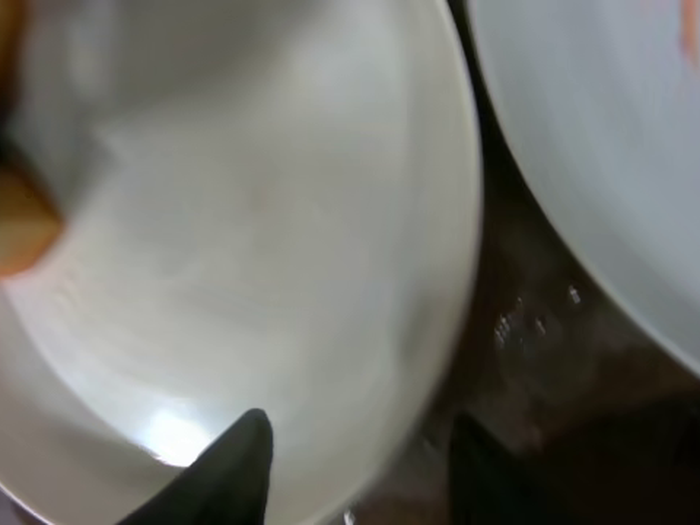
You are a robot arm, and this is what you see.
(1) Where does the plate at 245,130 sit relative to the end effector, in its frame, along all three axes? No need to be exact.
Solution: Left by 3 cm / up by 5 cm / forward by 6 cm
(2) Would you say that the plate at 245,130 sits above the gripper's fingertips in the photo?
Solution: Yes
